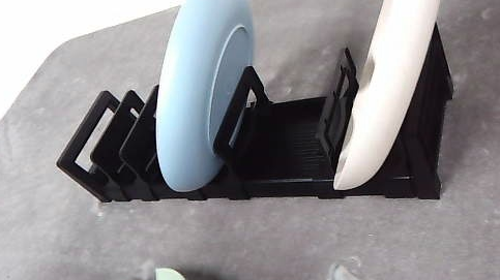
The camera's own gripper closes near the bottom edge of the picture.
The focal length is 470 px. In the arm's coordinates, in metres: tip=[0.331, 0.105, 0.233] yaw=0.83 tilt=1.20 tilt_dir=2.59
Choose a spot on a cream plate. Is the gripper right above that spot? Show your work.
Cream plate: pixel (391, 60)
Going straight down, the gripper lands: below the image
Error right in the image ≈ 0.066 m
Error up in the image ≈ 0.153 m
Image right, in the arm's axes = (cos(yaw), sin(yaw)) = (cos(0.83), sin(0.83)) = (0.675, 0.738)
Image up, in the arm's axes = (-sin(yaw), cos(yaw)) = (-0.738, 0.675)
Move = error right · image right + error up · image up = 0.066 · (0.675, 0.738) + 0.153 · (-0.738, 0.675) = (-0.068, 0.152) m
Goal = tip + move = (0.331, 0.105) + (-0.068, 0.152) = (0.263, 0.257) m
Length of the move = √((-0.068)² + 0.152²) = 0.167 m
Lined up (within 0.02 m)? 0.167 ≥ 0.02, so no
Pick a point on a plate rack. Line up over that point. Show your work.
Plate rack: pixel (292, 155)
Going straight down, the gripper lands: below the image
Error right in the image ≈ -0.037 m
Error up in the image ≈ 0.273 m
Image right, in the arm's axes = (cos(yaw), sin(yaw)) = (cos(0.83), sin(0.83)) = (0.675, 0.738)
Image up, in the arm's axes = (-sin(yaw), cos(yaw)) = (-0.738, 0.675)
Move = error right · image right + error up · image up = -0.037 · (0.675, 0.738) + 0.273 · (-0.738, 0.675) = (-0.226, 0.157) m
Goal = tip + move = (0.331, 0.105) + (-0.226, 0.157) = (0.105, 0.262) m
Length of the move = √((-0.226)² + 0.157²) = 0.275 m
Lined up to begin with (within 0.02 m)? 0.275 ≥ 0.02, so no
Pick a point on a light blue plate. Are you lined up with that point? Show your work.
Light blue plate: pixel (204, 92)
Going straight down, the gripper lands: below the image
Error right in the image ≈ -0.065 m
Error up in the image ≈ 0.232 m
Image right, in the arm's axes = (cos(yaw), sin(yaw)) = (cos(0.83), sin(0.83)) = (0.675, 0.738)
Image up, in the arm's axes = (-sin(yaw), cos(yaw)) = (-0.738, 0.675)
Move = error right · image right + error up · image up = -0.065 · (0.675, 0.738) + 0.232 · (-0.738, 0.675) = (-0.215, 0.109) m
Goal = tip + move = (0.331, 0.105) + (-0.215, 0.109) = (0.116, 0.214) m
Length of the move = √((-0.215)² + 0.109²) = 0.241 m
Lined up (within 0.02 m)? 0.241 ≥ 0.02, so no
